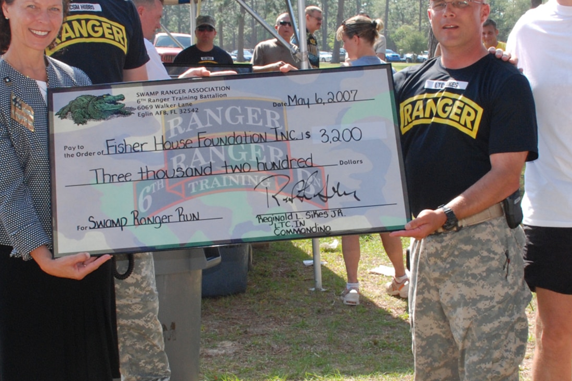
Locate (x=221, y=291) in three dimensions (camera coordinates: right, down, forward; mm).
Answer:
(-493, 771, 6155)

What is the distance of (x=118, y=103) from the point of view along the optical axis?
2662mm

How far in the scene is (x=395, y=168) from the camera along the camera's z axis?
8.49ft

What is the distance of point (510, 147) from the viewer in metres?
2.49

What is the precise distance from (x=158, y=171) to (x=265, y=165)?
13.8 inches

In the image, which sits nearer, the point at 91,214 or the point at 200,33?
the point at 91,214

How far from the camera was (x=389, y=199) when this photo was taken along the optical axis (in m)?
2.57

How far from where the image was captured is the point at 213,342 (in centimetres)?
517

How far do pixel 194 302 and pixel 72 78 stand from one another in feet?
4.77

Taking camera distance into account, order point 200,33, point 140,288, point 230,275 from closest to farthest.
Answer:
point 140,288 < point 230,275 < point 200,33

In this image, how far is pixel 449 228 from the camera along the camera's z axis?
2.47m

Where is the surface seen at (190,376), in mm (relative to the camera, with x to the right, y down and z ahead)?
(-480, 934, 4033)

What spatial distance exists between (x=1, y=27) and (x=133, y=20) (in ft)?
2.67

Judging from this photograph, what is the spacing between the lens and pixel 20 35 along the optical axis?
2.65 meters

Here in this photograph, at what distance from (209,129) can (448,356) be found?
115cm

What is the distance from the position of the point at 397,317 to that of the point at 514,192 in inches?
124

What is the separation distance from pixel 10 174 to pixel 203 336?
2.90m

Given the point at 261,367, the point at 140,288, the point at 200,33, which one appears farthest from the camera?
the point at 200,33

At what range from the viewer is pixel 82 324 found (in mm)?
2773

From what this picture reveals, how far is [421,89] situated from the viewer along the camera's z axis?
272 cm

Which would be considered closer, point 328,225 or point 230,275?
point 328,225

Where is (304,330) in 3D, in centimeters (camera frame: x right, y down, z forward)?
(13, 94, 537)

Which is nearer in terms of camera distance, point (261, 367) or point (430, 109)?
point (430, 109)
